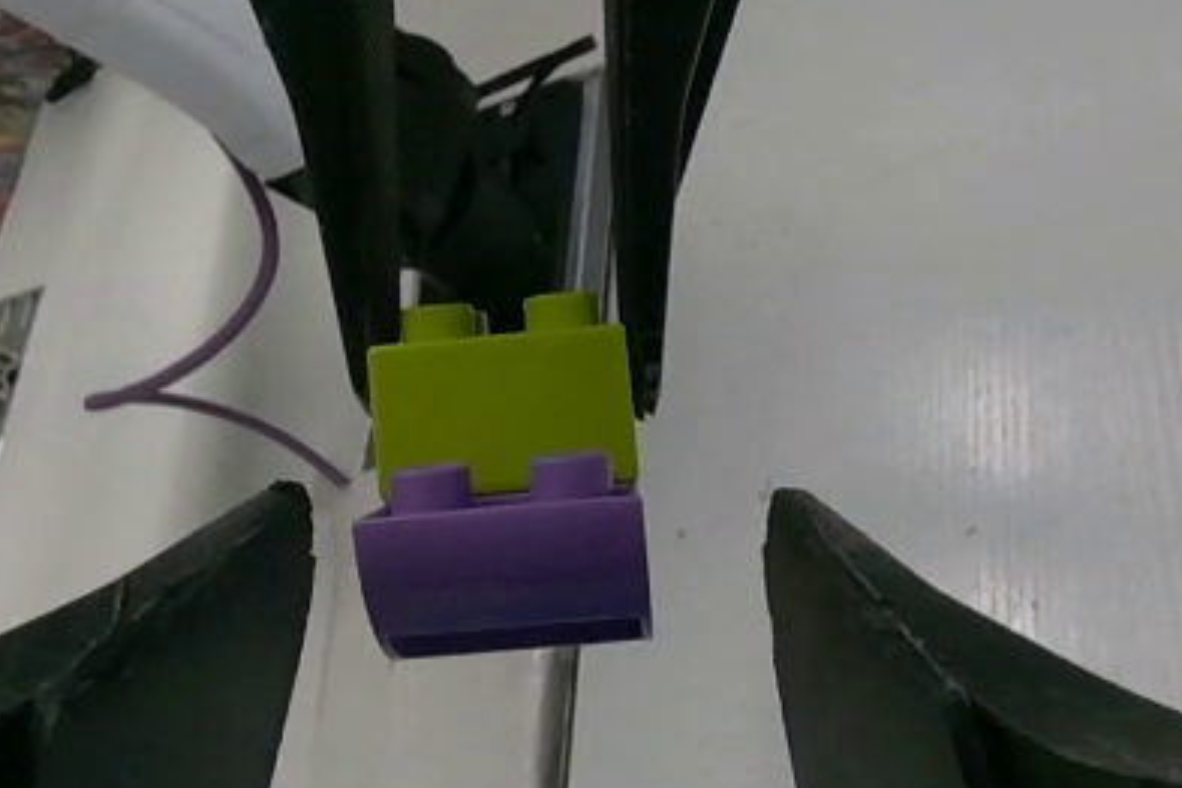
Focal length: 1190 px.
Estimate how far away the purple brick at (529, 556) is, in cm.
12.8
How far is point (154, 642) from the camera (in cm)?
9.7
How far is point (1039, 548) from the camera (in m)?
0.400
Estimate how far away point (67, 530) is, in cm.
74.9
